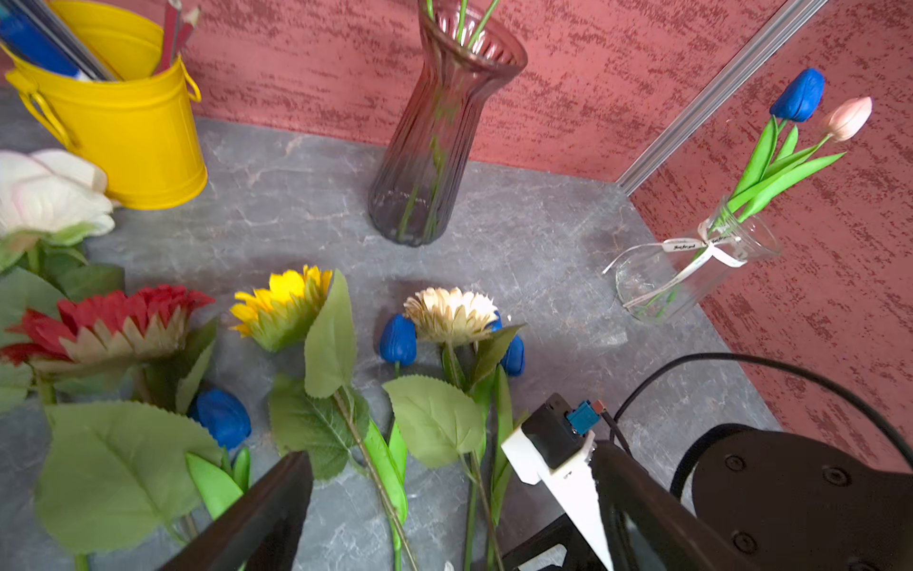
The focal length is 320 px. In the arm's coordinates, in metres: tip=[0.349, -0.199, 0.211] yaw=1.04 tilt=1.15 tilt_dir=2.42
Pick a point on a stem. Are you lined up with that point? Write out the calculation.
Stem: pixel (337, 397)
Spot straight below the gripper: (348, 510)
Offset right in the picture ≈ -0.025 m
Offset up in the picture ≈ 0.070 m
Picture right, in the arm's axes = (cos(yaw), sin(yaw)) = (cos(1.04), sin(1.04)) = (0.506, 0.862)
Picture up, in the arm's axes = (-sin(yaw), cos(yaw)) = (-0.862, 0.506)
Move = offset right * picture right + offset up * picture up = -0.025 * (0.506, 0.862) + 0.070 * (-0.862, 0.506) = (-0.073, 0.014) m
Goal = tip + move = (0.349, -0.199) + (-0.073, 0.014) = (0.276, -0.185) m
Distance to move = sqrt((-0.073)^2 + 0.014^2) = 0.074 m
Lined up (within 0.02 m)? 0.074 >= 0.02, so no
